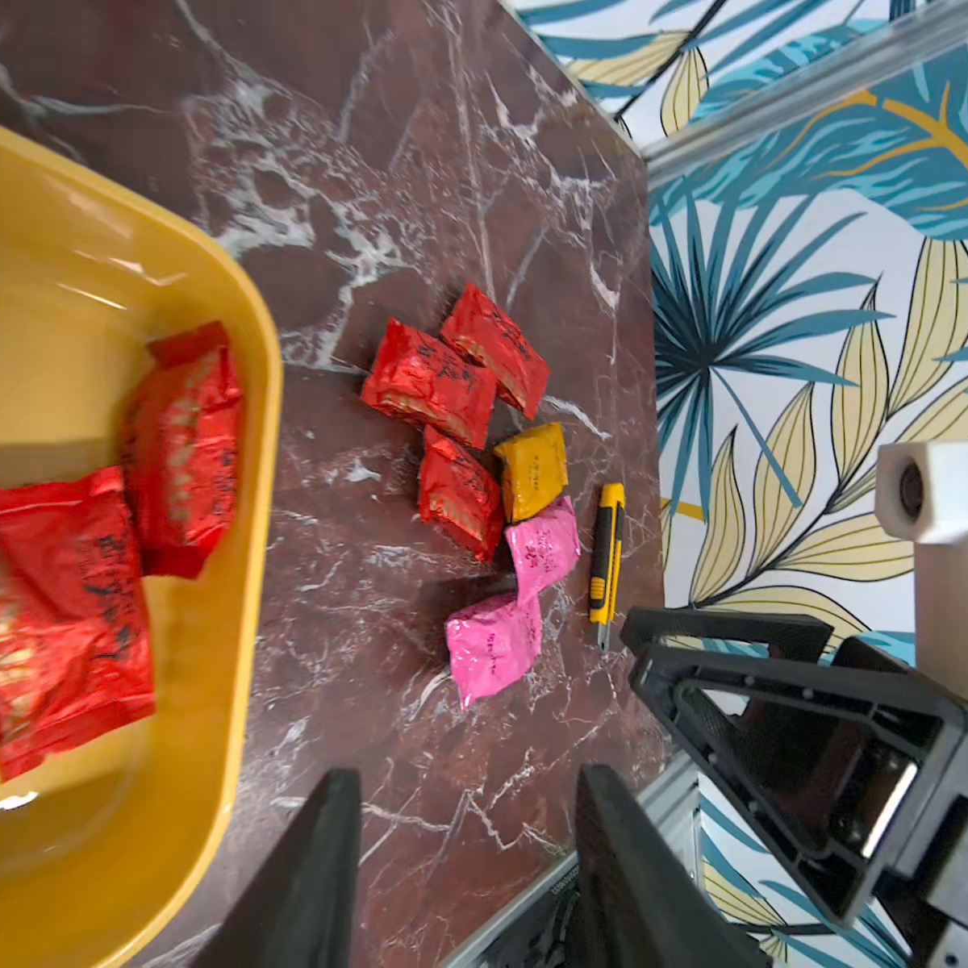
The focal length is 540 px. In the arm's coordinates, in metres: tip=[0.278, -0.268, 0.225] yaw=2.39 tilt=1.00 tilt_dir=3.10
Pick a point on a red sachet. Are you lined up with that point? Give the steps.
Red sachet: pixel (62, 640)
Going straight down, the gripper lands at: (114, 659)
Error right in the picture ≈ -0.019 m
Error up in the picture ≈ 0.010 m
Picture right, in the arm's axes = (cos(yaw), sin(yaw)) = (cos(2.39), sin(2.39)) = (-0.731, 0.683)
Picture up, in the arm's axes = (-sin(yaw), cos(yaw)) = (-0.683, -0.731)
Move = error right · picture right + error up · picture up = -0.019 · (-0.731, 0.683) + 0.010 · (-0.683, -0.731) = (0.007, -0.020) m
Target = tip + move = (0.278, -0.268) + (0.007, -0.020) = (0.285, -0.288) m
Length of the move = √(0.007² + (-0.020)²) = 0.021 m
Lined up (within 0.02 m)? 0.021 ≥ 0.02, so no
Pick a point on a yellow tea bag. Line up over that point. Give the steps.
Yellow tea bag: pixel (530, 455)
Going straight down, the gripper lands at: (114, 659)
Error right in the picture ≈ 0.264 m
Error up in the picture ≈ 0.104 m
Picture right, in the arm's axes = (cos(yaw), sin(yaw)) = (cos(2.39), sin(2.39)) = (-0.731, 0.683)
Picture up, in the arm's axes = (-sin(yaw), cos(yaw)) = (-0.683, -0.731)
Move = error right · picture right + error up · picture up = 0.264 · (-0.731, 0.683) + 0.104 · (-0.683, -0.731) = (-0.264, 0.104) m
Target = tip + move = (0.278, -0.268) + (-0.264, 0.104) = (0.014, -0.164) m
Length of the move = √((-0.264)² + 0.104²) = 0.284 m
Already lined up (within 0.02 m)? 0.284 ≥ 0.02, so no
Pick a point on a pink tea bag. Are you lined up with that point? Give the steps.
Pink tea bag: pixel (498, 630)
Going straight down, the gripper lands at: (114, 659)
Error right in the picture ≈ 0.226 m
Error up in the picture ≈ -0.012 m (measured in the arm's xy plane; from this camera angle, the point appears above the landing spot)
Picture right, in the arm's axes = (cos(yaw), sin(yaw)) = (cos(2.39), sin(2.39)) = (-0.731, 0.683)
Picture up, in the arm's axes = (-sin(yaw), cos(yaw)) = (-0.683, -0.731)
Move = error right · picture right + error up · picture up = 0.226 · (-0.731, 0.683) + (-0.012) · (-0.683, -0.731) = (-0.157, 0.163) m
Target = tip + move = (0.278, -0.268) + (-0.157, 0.163) = (0.121, -0.105) m
Length of the move = √((-0.157)² + 0.163²) = 0.226 m
Lined up (within 0.02 m)? 0.226 ≥ 0.02, so no
